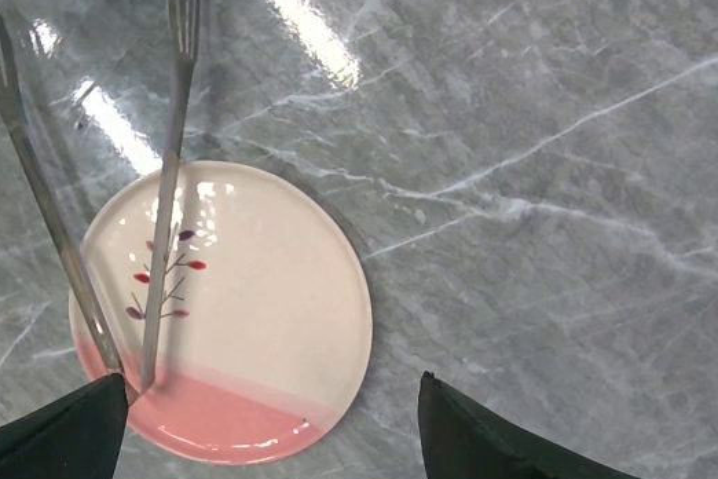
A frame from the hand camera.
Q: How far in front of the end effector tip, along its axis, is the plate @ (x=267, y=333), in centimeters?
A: 14.4
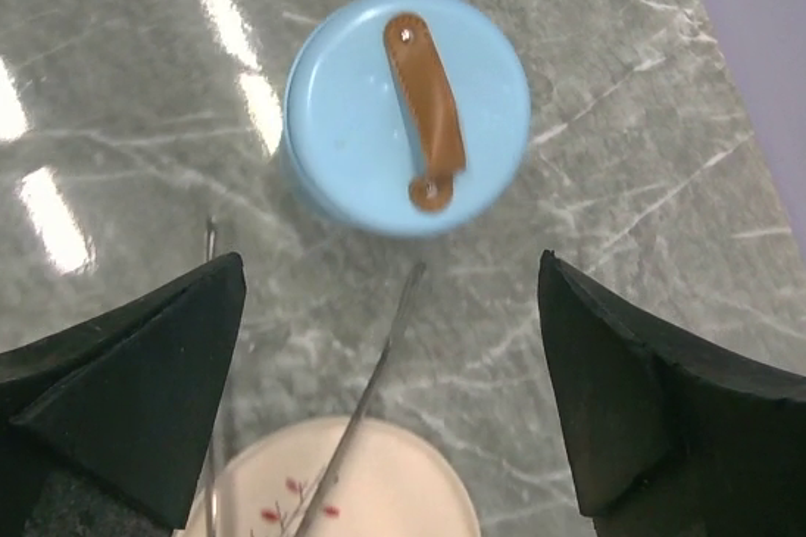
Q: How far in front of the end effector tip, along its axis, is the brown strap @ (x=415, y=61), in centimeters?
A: 11.2
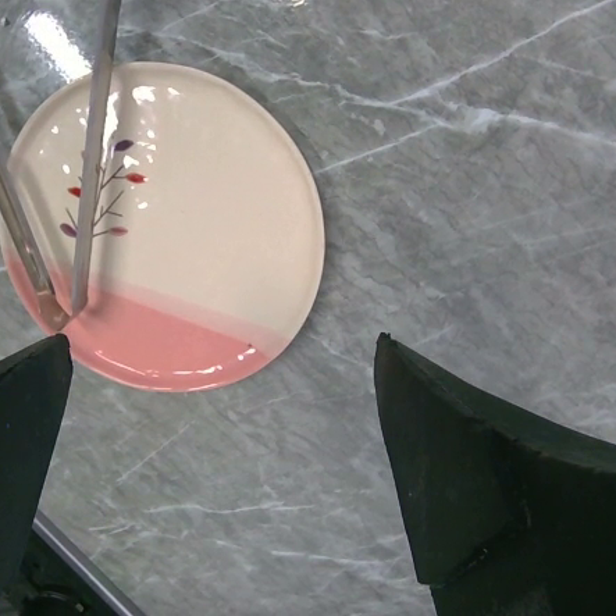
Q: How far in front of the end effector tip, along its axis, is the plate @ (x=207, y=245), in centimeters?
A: 15.4
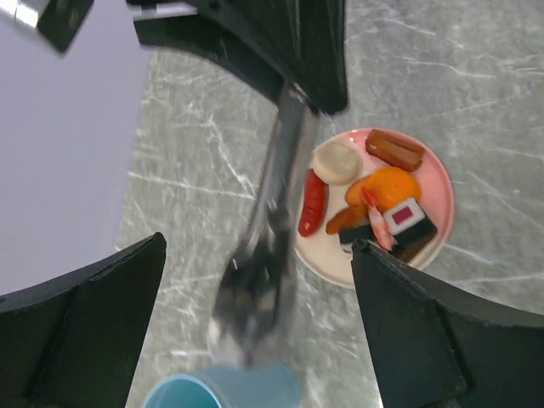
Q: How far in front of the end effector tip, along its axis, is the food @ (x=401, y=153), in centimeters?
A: 23.0
